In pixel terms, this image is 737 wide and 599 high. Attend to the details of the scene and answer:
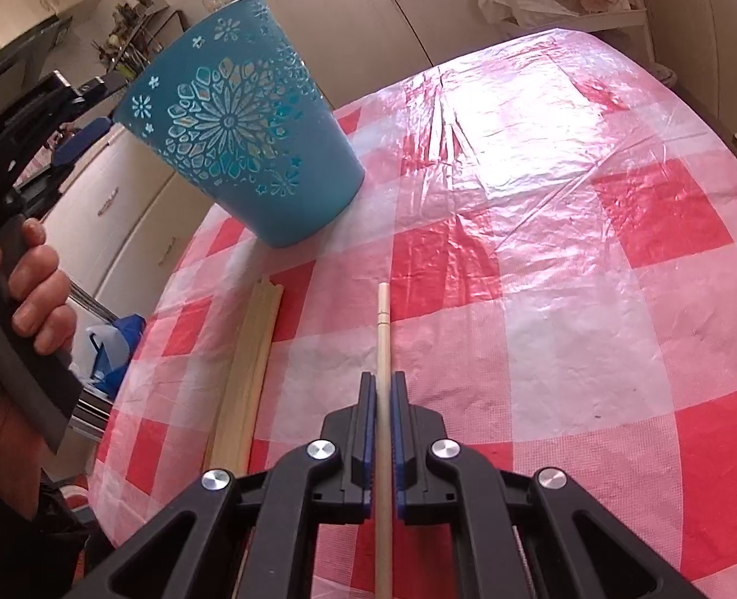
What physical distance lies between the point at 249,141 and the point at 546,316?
17.6 cm

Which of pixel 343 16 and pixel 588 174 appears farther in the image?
pixel 343 16

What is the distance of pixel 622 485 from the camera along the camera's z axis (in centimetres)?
6.7

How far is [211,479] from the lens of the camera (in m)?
0.062

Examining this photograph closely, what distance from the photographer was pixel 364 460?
77 mm

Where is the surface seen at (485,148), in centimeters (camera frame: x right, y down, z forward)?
(7.2, -9.4, 18.6)

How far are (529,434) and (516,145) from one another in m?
0.163

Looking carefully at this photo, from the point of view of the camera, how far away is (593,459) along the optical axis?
7.7 cm

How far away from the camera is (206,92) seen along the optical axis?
0.141m

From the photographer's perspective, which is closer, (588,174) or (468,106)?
(588,174)

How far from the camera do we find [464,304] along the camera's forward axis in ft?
0.448

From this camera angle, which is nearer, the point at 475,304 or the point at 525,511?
the point at 525,511

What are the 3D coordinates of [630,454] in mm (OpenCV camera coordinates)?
(78, 47, 71)

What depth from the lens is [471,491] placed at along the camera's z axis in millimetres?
62

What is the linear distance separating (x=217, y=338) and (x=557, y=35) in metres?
0.424

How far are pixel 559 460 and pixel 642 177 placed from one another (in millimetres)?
133

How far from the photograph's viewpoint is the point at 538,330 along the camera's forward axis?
0.367 feet
